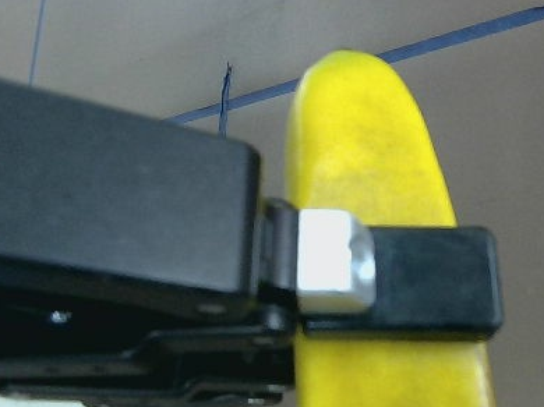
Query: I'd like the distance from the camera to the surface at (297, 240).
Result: 116 mm.
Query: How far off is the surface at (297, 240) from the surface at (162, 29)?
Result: 609 mm.
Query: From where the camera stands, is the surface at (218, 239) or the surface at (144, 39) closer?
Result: The surface at (218, 239).
